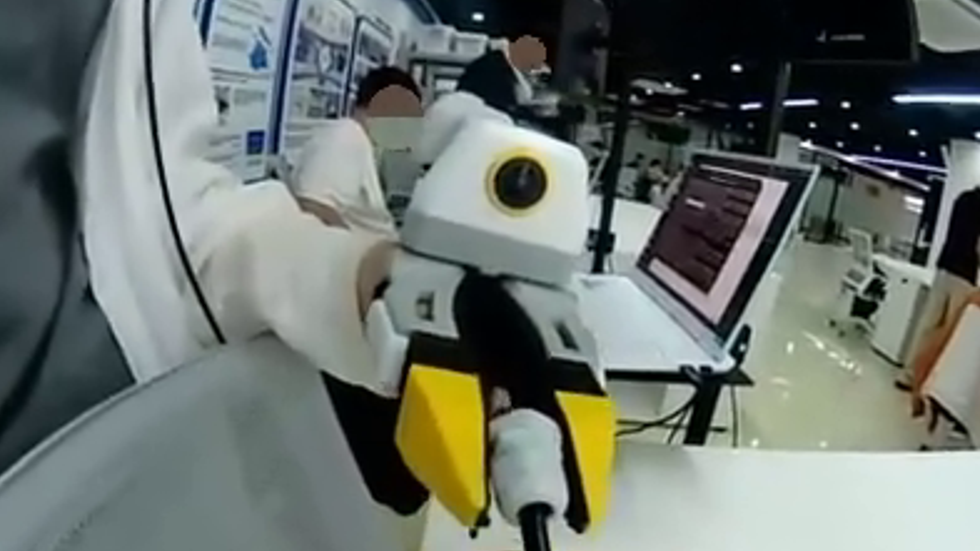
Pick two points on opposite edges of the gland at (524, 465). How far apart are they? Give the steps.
Actual size ≈ 2.0 cm
Opposite edges: (491, 470), (562, 461)
Size in the image = √((562 - 491)² + (470 - 461)²) = 72 px
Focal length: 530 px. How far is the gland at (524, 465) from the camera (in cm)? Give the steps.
Depth = focal length × actual size / size in the image = 530 × 2.0 / 72 = 14.7 cm
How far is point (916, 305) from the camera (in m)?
3.171
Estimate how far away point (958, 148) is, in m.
4.229
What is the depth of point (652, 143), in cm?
437.4
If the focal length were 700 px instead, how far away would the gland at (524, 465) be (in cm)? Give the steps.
Depth = focal length × actual size / size in the image = 700 × 2.0 / 72 = 19.4 cm
